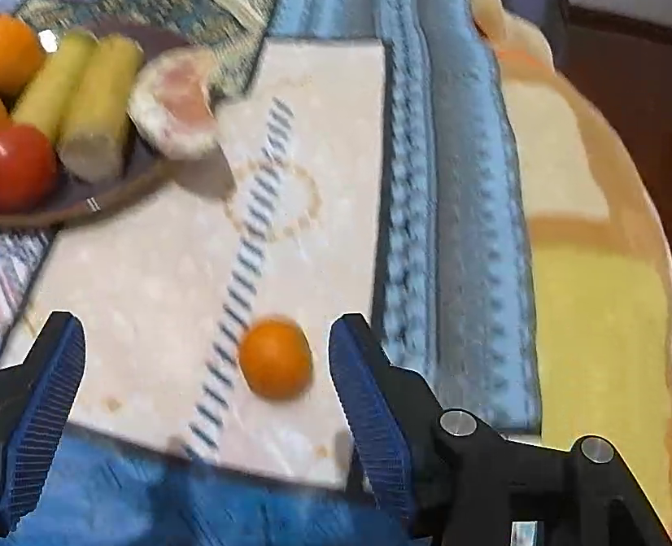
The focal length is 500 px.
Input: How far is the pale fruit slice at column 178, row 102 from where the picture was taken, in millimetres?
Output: approx. 253 millimeters
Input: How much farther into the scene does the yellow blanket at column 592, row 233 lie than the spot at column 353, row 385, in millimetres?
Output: approx. 179 millimeters
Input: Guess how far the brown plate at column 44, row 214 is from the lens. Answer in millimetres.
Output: approx. 225 millimeters
